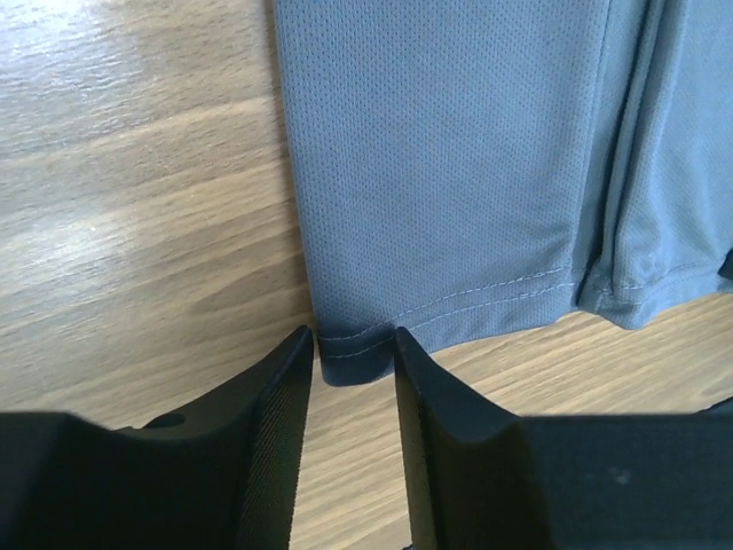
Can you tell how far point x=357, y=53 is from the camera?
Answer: 11.5 centimeters.
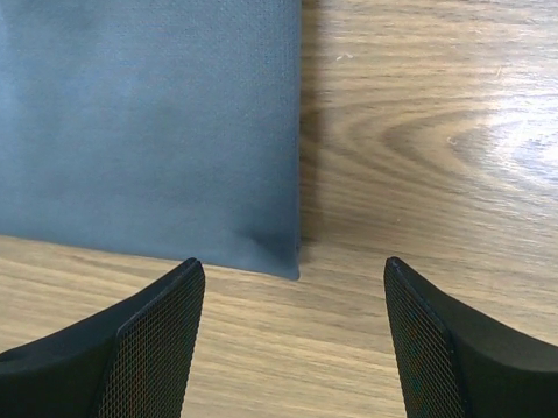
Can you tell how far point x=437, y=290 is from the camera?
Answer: 11.1 centimeters.
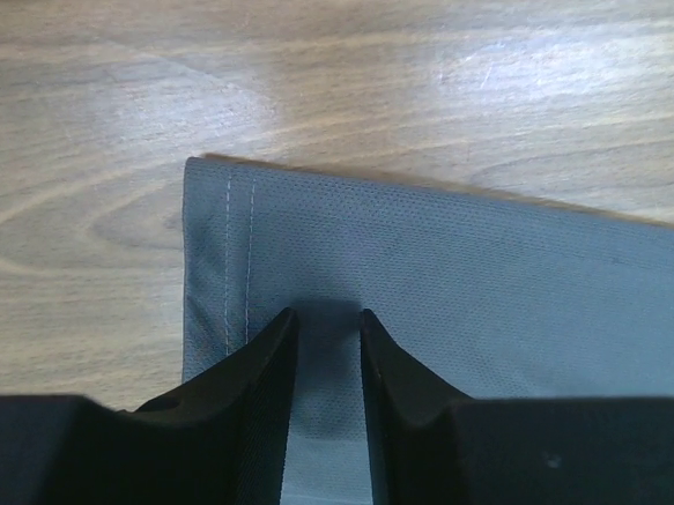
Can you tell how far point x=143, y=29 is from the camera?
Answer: 12.6 centimeters.
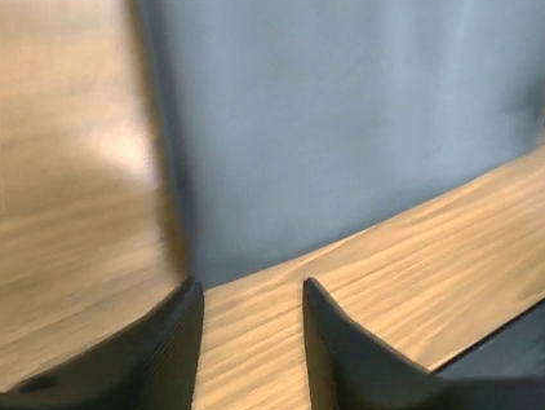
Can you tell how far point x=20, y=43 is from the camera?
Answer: 14.1 centimeters.
